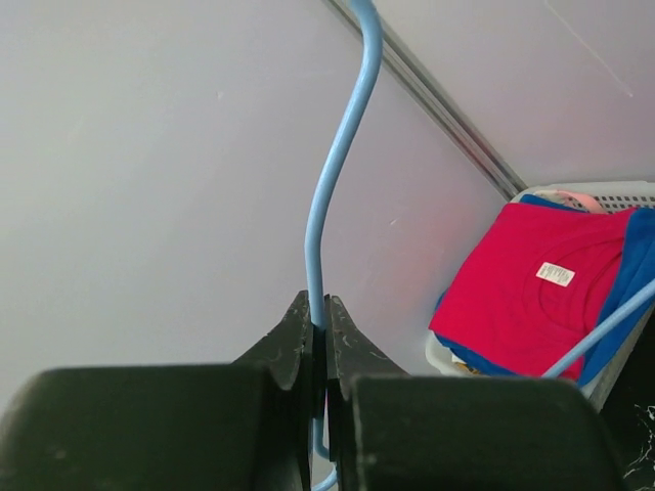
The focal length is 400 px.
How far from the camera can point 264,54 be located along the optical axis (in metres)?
0.517

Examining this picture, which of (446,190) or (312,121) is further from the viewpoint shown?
(446,190)

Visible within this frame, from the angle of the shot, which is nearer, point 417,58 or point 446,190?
point 417,58

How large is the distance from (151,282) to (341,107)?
0.347 m

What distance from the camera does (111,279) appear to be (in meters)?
0.458

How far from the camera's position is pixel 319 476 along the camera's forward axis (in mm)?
93

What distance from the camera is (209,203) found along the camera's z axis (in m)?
0.500

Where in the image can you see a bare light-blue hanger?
[328,195]

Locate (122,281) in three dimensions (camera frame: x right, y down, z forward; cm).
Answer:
(-24.1, 3.8, 46.3)

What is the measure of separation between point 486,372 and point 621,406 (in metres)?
0.159

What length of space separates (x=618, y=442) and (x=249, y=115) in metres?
0.606

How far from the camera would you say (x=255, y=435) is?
0.032m

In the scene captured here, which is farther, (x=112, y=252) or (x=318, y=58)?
(x=318, y=58)

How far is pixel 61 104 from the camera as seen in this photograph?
0.427 meters

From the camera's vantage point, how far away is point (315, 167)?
0.558 metres

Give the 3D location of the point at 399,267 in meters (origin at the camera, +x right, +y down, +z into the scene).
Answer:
(0.111, 0.029, 0.630)

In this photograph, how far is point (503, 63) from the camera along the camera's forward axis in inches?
20.03

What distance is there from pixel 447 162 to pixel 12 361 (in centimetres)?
64.0
